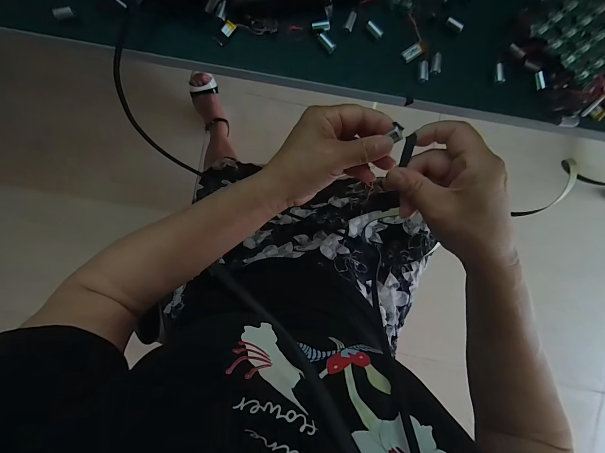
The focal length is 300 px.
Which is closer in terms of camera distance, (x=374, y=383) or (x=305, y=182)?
(x=374, y=383)

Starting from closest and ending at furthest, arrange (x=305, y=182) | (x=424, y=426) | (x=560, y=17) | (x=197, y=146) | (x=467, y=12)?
(x=424, y=426)
(x=305, y=182)
(x=560, y=17)
(x=467, y=12)
(x=197, y=146)

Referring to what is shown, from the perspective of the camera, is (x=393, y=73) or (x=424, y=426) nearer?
(x=424, y=426)

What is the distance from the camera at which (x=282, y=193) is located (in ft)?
0.81

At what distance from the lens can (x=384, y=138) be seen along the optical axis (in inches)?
9.77

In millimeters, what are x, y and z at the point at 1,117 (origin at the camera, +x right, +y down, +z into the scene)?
(-1090, -397, 1094)

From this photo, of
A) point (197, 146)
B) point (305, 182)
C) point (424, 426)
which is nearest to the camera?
point (424, 426)

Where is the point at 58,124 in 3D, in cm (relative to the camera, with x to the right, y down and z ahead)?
(-101.3, -42.3, 125.3)

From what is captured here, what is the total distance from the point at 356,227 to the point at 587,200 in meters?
1.07

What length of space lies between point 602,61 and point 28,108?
1.62m

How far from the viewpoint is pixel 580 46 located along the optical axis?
0.966 ft

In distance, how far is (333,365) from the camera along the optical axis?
22.3cm

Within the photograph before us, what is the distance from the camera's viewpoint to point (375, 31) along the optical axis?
1.038 ft

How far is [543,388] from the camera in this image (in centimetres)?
24.7

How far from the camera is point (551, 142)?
1.05m

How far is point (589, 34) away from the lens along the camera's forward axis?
291 mm

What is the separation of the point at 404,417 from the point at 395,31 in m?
0.36

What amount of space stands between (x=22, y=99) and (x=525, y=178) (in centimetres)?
191.2

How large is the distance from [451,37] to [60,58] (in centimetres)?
147.1

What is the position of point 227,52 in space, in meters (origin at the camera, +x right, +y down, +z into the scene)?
(-0.081, -0.188, 0.324)

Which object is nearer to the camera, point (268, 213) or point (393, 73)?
point (268, 213)

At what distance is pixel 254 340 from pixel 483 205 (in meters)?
0.18

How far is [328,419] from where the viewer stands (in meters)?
0.18
